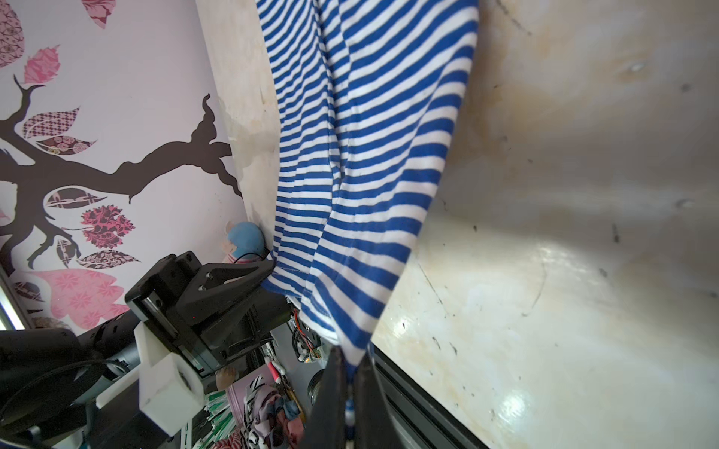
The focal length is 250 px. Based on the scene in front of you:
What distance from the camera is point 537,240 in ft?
0.35

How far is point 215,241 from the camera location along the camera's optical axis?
0.65 meters

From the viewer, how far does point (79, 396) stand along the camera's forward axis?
0.21m

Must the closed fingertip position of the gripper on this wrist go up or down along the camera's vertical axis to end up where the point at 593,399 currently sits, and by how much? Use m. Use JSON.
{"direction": "down", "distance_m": 0.021}

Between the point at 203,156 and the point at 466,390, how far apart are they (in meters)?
0.67

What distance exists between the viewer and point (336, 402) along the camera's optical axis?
66 millimetres

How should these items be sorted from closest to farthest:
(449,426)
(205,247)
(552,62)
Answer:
(552,62) → (449,426) → (205,247)

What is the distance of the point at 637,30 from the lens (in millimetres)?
72

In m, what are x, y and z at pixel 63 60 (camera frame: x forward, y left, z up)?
(0.464, 0.529, 0.265)

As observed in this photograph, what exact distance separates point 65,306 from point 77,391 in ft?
1.55

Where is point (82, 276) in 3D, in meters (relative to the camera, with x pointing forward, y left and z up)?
(0.520, 0.550, -0.123)

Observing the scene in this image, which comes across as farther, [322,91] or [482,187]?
[322,91]

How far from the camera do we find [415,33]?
4.60 inches

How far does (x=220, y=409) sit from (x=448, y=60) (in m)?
0.99

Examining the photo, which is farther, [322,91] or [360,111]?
[322,91]

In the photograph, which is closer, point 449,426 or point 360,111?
point 360,111

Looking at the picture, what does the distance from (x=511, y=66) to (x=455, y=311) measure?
0.400 ft

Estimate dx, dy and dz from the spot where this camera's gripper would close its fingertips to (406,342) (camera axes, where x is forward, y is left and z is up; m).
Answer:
(0.110, -0.047, -0.047)

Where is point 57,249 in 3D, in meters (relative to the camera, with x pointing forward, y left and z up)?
(0.493, 0.573, -0.066)

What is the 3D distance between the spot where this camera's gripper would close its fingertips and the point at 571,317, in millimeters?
93

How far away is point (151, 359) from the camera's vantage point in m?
0.17

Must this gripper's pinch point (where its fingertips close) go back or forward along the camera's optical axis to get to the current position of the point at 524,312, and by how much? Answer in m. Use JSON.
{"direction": "forward", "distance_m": 0.024}

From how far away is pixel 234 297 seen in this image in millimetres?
225

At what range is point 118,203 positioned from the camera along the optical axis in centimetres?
53.6

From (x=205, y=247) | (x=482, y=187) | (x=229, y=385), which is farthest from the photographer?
(x=229, y=385)

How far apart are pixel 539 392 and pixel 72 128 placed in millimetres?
758

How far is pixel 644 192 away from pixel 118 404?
262 mm
